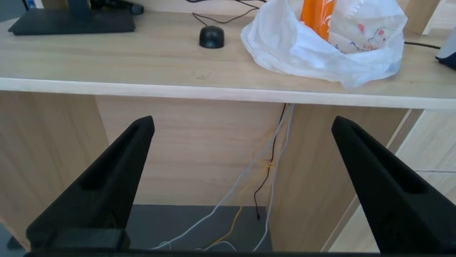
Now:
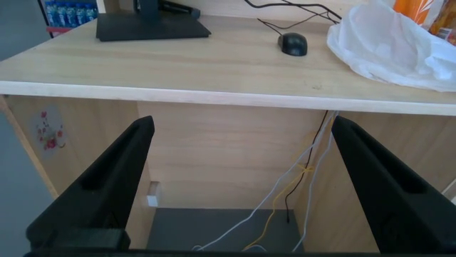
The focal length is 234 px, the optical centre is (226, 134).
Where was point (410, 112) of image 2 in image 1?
[289, 101]
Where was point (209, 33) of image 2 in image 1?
[134, 27]
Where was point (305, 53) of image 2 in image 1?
[221, 46]
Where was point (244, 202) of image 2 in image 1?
[214, 198]
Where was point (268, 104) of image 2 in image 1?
[142, 93]
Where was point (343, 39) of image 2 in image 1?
[253, 32]
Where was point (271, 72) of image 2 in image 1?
[167, 63]
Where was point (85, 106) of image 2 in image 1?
[15, 99]
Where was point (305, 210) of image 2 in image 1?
[271, 207]
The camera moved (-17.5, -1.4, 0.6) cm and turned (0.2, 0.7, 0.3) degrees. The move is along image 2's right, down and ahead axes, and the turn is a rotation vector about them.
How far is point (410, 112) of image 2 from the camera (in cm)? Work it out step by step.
Match in image 1: (289, 101)
Lens distortion: small
With the camera's turn undone = (289, 101) rotated by (-0.2, -0.7, -0.3) degrees = (286, 102)
Shift in x = 286 - 410 = -124 px
Pixels from centre = 286 - 226 = 60 px
Depth = (focal length * move right - pixels from centre * move ahead) / shift = (234 * (-17.5) - 60 * 0.6) / (-124) = (-4095 - 36) / (-124) = -4131 / (-124) = 33.3 cm
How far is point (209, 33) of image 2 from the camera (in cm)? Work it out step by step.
Match in image 1: (134, 27)
Lens distortion: small
With the camera's turn undone = (134, 27) rotated by (-0.2, -0.7, -0.3) degrees = (130, 28)
Shift in x = 130 - 209 = -79 px
Pixels from centre = 130 - 226 = -96 px
Depth = (focal length * move right - pixels from centre * move ahead) / shift = (234 * (-17.5) - (-96) * 0.6) / (-79) = (-4095 - (-57.6)) / (-79) = -4037.4 / (-79) = 51.1 cm
